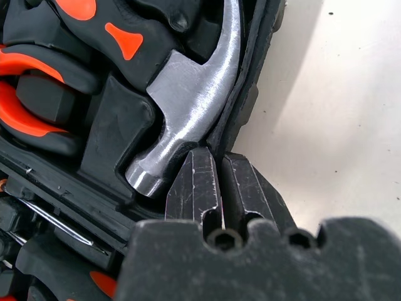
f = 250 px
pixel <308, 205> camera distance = 0.11m
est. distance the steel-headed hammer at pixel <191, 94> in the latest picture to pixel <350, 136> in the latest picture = 0.07m
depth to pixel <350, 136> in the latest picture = 0.11m
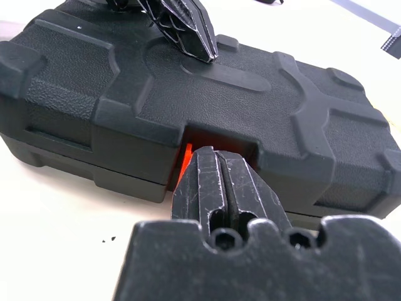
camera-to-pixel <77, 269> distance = 0.11m
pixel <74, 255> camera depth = 0.12m
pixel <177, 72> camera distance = 0.14m
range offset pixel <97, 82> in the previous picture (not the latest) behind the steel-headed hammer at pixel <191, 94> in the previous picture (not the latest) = 0.02m
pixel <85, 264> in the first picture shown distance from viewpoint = 0.13m
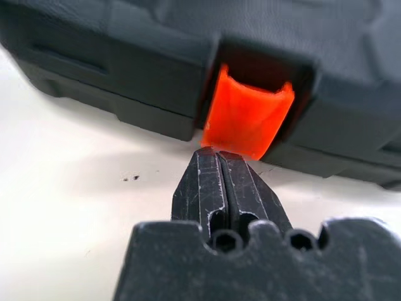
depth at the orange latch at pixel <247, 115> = 0.09m
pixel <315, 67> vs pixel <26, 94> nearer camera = pixel <315, 67>
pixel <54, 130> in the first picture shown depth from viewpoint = 0.13m
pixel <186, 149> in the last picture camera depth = 0.13m
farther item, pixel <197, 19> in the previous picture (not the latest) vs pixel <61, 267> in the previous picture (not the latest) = pixel <197, 19> in the previous picture (not the latest)
